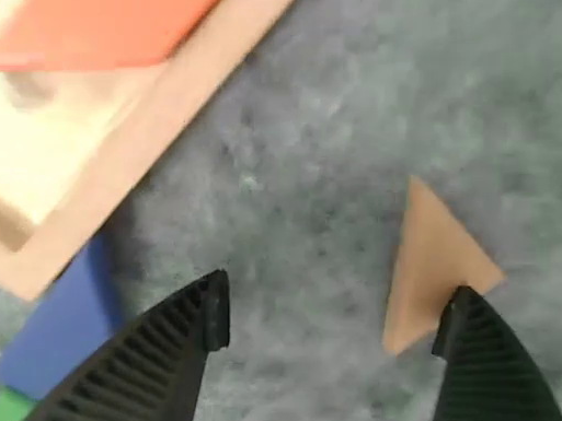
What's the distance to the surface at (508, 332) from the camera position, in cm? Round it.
10 cm
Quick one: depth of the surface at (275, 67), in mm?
106 mm
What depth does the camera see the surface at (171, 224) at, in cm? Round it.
12 cm
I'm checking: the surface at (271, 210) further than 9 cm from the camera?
yes
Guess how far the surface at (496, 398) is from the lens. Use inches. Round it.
3 in
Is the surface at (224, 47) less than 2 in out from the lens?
no
